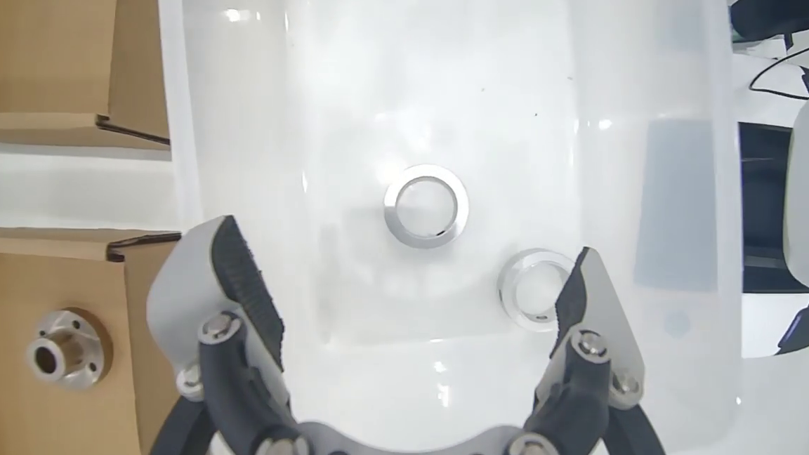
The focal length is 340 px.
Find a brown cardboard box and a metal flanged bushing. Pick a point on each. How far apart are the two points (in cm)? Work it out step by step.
Brown cardboard box: pixel (64, 25), depth ≈ 19.6 cm
Metal flanged bushing: pixel (451, 203), depth ≈ 20.8 cm
Gap across the image ≈ 27.5 cm
Depth gap = 20.8 - 19.6 = 1.2 cm
Straight-line distance = √(gap across the image² + depth gap²) = √(27.5² + 1.2²) = 27.5 cm
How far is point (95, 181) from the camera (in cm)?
20.6
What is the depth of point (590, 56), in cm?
20.1
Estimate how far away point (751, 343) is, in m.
0.599
